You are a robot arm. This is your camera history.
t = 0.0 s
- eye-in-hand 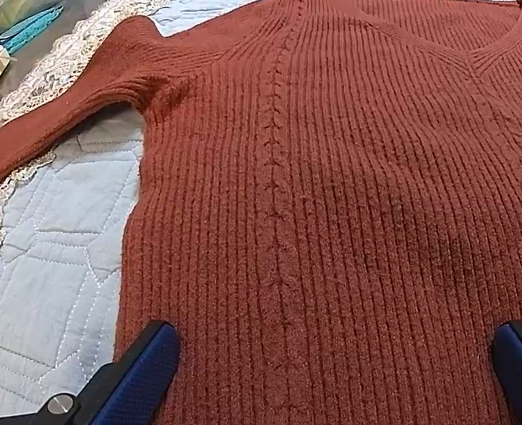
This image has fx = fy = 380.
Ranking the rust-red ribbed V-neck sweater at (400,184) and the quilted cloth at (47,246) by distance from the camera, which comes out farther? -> Of the rust-red ribbed V-neck sweater at (400,184) and the quilted cloth at (47,246), the camera is farther from the quilted cloth.
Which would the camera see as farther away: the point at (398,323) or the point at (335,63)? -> As for the point at (398,323) and the point at (335,63), the farther away is the point at (335,63).
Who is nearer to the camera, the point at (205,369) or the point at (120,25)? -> Of the point at (120,25) and the point at (205,369), the one nearer the lens is the point at (205,369).
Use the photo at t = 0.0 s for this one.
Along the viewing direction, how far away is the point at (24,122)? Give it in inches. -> The point at (24,122) lies at roughly 9.3 in from the camera.
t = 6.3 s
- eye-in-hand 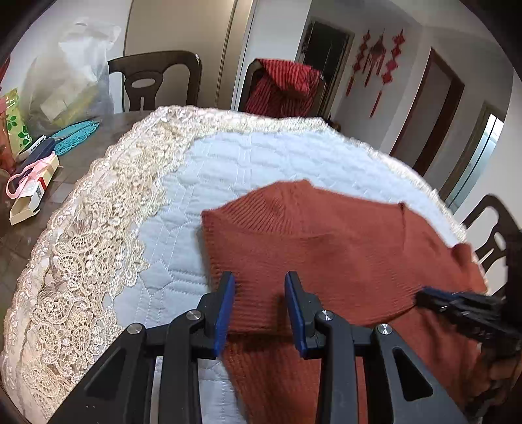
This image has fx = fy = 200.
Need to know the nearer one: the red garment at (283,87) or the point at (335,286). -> Comparing the red garment at (283,87) and the point at (335,286), the smaller distance from the camera belongs to the point at (335,286).
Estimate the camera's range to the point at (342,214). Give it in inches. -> The point at (342,214) lies at roughly 8.8 in from the camera.
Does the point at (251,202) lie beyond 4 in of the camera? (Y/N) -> Y
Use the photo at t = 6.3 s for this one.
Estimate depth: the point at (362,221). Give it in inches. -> From where the picture was taken, the point at (362,221) is about 8.8 in away.
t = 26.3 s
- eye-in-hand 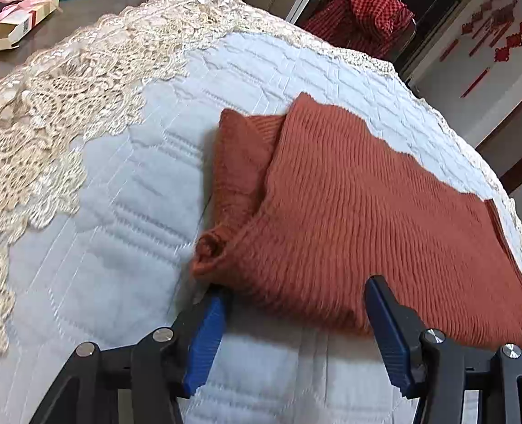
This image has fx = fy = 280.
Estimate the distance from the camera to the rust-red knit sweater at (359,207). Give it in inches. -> The depth of the rust-red knit sweater at (359,207) is 6.6 in.
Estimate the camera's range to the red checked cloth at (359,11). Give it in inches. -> Along the camera's viewing axis, the red checked cloth at (359,11) is 28.3 in out.
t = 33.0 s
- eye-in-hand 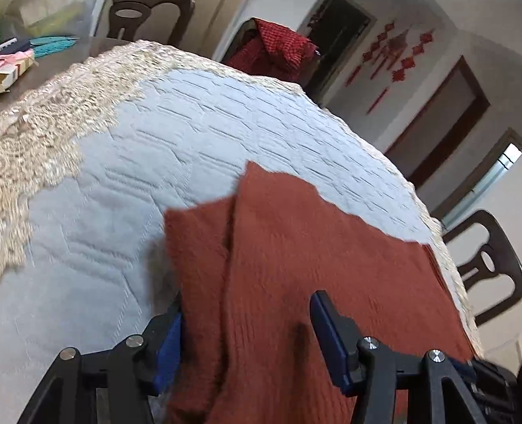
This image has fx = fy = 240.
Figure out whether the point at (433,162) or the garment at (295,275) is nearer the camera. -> For the garment at (295,275) versus the point at (433,162), closer to the camera is the garment at (295,275).
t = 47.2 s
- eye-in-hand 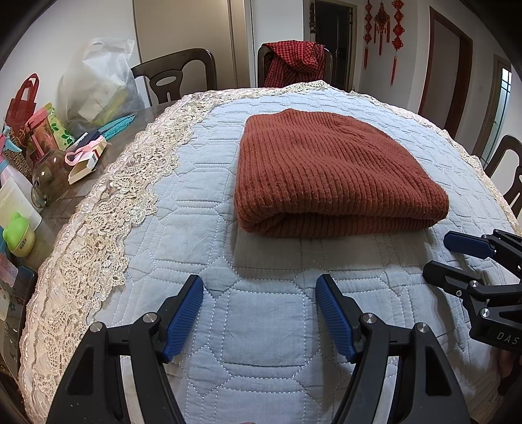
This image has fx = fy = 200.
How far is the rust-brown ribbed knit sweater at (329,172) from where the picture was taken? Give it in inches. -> Along the camera's viewing axis, the rust-brown ribbed knit sweater at (329,172) is 4.6 in out.
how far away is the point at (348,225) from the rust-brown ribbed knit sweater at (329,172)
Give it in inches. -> From the rust-brown ribbed knit sweater at (329,172) to the point at (348,225) it is 1.6 in.
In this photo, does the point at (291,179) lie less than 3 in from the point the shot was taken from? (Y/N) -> N
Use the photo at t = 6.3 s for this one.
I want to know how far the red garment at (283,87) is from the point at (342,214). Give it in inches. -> From the red garment at (283,87) to the point at (342,214) it is 31.0 in.
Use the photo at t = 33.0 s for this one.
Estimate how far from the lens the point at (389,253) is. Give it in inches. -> The estimated depth of the point at (389,253) from the camera is 9.2 in.
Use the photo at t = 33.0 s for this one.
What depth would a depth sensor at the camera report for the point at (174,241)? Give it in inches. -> The distance from the camera to the point at (174,241) is 4.9 in.
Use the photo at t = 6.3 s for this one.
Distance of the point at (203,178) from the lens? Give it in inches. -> The point at (203,178) appears at a camera distance of 8.8 in.
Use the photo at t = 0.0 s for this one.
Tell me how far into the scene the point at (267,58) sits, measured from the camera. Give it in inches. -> Looking through the camera, the point at (267,58) is about 8.4 in away.
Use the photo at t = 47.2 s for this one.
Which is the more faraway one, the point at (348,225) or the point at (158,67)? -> Between the point at (348,225) and the point at (158,67), the more distant from the lens is the point at (158,67).
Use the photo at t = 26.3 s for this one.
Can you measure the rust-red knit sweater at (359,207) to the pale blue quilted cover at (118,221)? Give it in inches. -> The distance of the rust-red knit sweater at (359,207) from the pale blue quilted cover at (118,221) is about 5.4 in.
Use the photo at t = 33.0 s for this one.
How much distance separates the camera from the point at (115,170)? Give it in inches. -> From where the picture was taken, the point at (115,170) is about 5.8 in away.
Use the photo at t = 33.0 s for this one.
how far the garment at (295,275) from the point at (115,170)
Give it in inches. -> The 3D distance between the garment at (295,275) and the point at (115,170) comes to 5.5 in.
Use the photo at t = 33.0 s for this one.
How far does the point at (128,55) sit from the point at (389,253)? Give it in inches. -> The distance of the point at (389,253) from the point at (128,55) is about 20.5 in.
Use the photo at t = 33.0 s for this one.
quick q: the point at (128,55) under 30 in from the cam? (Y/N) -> Y
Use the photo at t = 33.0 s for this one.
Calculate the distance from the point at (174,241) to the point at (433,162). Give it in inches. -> Going straight from the point at (174,241) to the point at (433,162) covers 130.0 in.
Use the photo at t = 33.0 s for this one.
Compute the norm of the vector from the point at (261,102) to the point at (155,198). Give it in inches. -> The vector from the point at (261,102) to the point at (155,198) has a length of 12.1 in.
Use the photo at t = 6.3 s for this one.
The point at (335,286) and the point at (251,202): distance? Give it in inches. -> The point at (335,286) and the point at (251,202) are 4.4 in apart.
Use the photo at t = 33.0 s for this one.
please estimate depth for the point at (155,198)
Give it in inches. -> Seen from the camera, the point at (155,198) lies at a depth of 5.9 in.
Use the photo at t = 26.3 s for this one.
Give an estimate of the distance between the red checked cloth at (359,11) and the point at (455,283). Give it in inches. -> The red checked cloth at (359,11) and the point at (455,283) sit about 36.5 in from each other.
